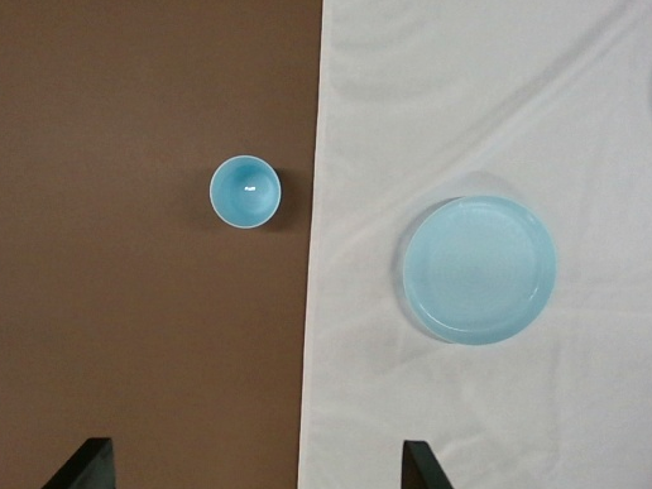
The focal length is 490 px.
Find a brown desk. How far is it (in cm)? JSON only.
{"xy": [70, 226], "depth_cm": 62.0}
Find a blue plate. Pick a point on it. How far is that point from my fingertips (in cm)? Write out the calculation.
Where the fingertips would meet: at (257, 468), depth ≈ 16.4 cm
Blue plate: at (480, 268), depth ≈ 60.2 cm
Forward = object depth − fingertip depth = 60.2 − 16.4 = 43.8 cm
Right of the fingertips ≈ 24.8 cm
Down from the fingertips ≈ -8.1 cm
Distance = √(forward² + right² + down²) = √(43.8² + 24.8² + (-8.1)²) = 51.0 cm
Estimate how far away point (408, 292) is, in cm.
60.9
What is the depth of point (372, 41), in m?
0.569
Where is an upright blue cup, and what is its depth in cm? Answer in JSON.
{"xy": [244, 190], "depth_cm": 59.9}
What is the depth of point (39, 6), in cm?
57.7
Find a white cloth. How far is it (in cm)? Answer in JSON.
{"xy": [485, 75], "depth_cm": 56.9}
